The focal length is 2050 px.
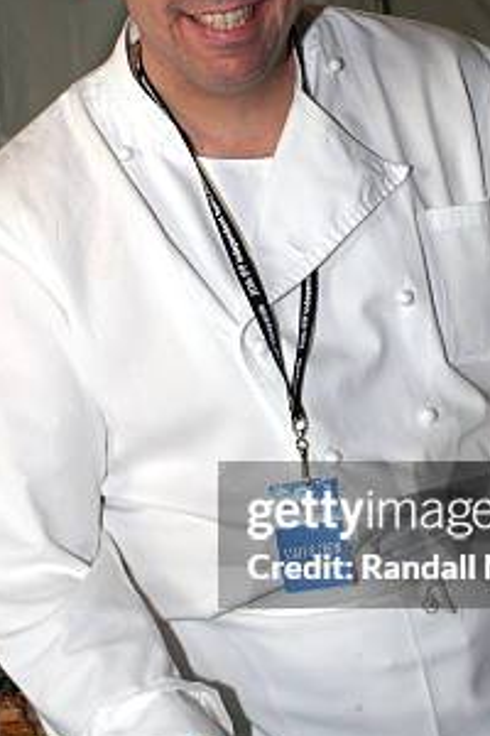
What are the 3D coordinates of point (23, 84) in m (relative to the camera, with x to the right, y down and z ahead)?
(-0.65, -0.82, 5.98)

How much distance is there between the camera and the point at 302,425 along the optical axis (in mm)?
1606

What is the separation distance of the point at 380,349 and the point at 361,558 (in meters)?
0.17

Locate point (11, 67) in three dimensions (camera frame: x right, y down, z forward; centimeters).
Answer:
(-68, -87, 597)

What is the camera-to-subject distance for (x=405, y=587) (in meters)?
1.64

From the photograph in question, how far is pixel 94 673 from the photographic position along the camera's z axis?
1.47 m

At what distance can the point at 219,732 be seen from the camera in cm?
145

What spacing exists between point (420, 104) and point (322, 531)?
38 cm

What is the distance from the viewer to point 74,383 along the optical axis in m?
1.60

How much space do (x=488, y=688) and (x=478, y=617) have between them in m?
0.06

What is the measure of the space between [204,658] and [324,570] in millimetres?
125

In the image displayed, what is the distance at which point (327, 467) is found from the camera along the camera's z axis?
63.5 inches

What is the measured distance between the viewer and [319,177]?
5.42 ft

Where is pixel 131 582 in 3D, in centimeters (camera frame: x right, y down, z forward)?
(-9, 17, 162)

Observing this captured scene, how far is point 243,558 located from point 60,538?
0.15 metres

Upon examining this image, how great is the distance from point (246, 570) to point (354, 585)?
0.09 m

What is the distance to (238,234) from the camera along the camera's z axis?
166 cm

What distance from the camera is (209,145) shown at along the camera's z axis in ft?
5.56
